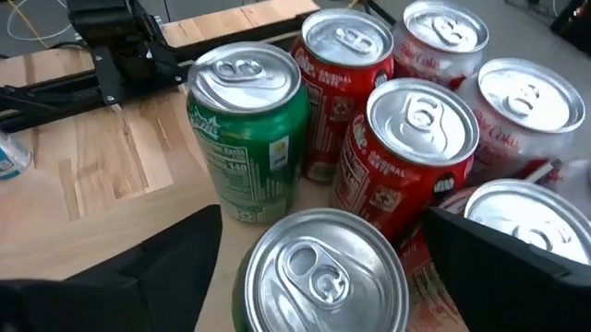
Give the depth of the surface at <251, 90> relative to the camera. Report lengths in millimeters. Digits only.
143
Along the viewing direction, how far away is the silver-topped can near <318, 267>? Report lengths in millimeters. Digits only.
100
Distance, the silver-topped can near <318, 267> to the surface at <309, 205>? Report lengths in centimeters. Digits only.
14.7
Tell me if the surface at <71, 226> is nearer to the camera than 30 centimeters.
yes
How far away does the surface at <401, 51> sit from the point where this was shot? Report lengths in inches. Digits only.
7.3
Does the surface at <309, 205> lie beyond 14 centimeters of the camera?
yes
